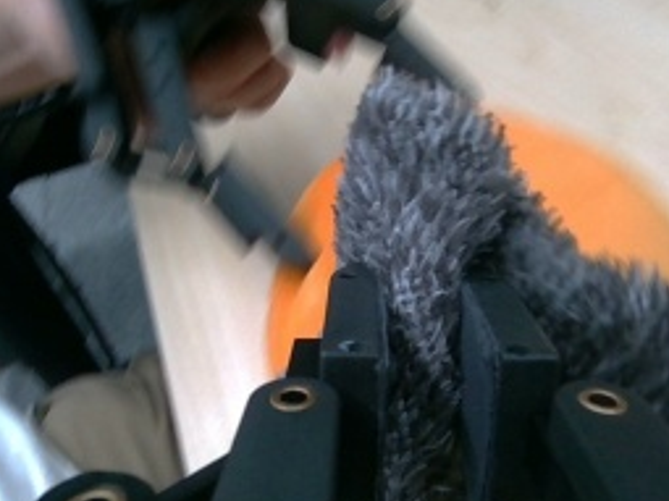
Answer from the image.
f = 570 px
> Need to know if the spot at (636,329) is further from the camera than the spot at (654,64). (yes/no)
No.
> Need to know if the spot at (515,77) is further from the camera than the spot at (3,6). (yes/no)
Yes.
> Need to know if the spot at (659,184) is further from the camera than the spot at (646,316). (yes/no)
Yes.
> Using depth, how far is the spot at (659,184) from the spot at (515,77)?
10.9 centimetres.
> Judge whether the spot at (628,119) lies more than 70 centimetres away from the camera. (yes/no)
No.
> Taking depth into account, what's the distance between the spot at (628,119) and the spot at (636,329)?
21.9 centimetres.
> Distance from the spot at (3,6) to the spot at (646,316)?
26.0 centimetres.
